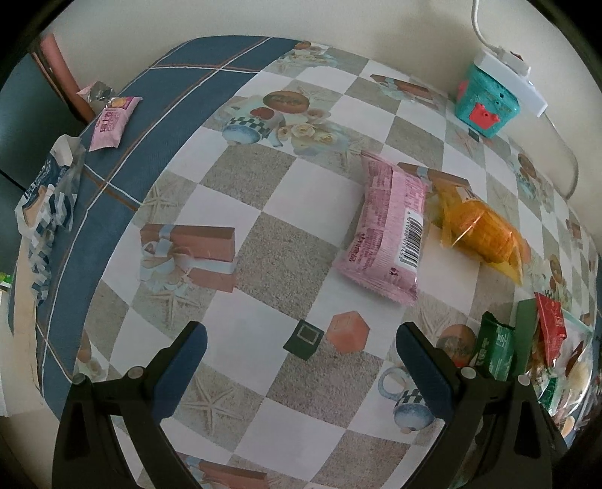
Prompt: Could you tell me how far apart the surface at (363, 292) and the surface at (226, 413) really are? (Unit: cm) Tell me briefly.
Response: About 13.6 centimetres.

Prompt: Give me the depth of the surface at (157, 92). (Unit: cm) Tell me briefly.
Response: Somewhere near 22.5 centimetres.

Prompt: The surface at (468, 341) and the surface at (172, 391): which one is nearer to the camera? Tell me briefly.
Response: The surface at (172, 391) sits closer.

